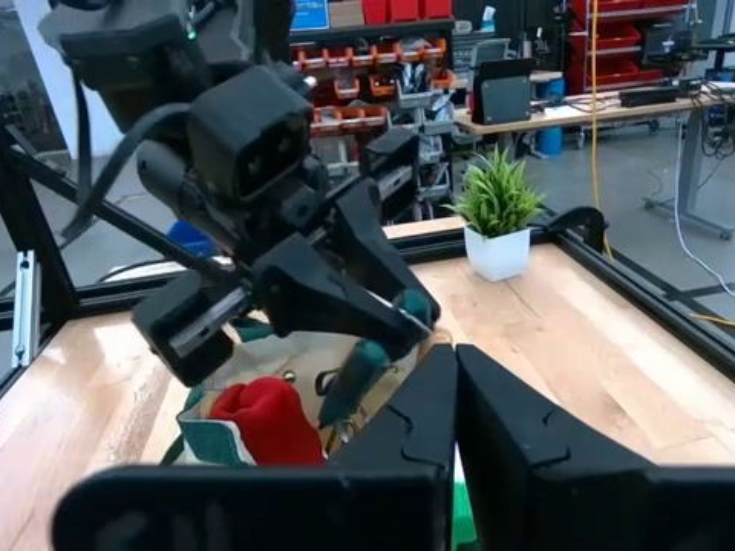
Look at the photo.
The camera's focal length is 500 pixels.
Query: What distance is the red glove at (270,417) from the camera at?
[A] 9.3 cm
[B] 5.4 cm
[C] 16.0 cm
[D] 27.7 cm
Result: [D]
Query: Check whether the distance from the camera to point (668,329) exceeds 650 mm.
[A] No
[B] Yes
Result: [A]
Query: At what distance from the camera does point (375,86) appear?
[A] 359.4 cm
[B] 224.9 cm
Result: [B]
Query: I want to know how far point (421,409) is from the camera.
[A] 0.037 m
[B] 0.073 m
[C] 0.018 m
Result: [B]
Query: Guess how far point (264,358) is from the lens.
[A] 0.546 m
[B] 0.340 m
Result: [B]
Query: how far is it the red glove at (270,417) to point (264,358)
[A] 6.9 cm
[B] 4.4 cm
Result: [A]
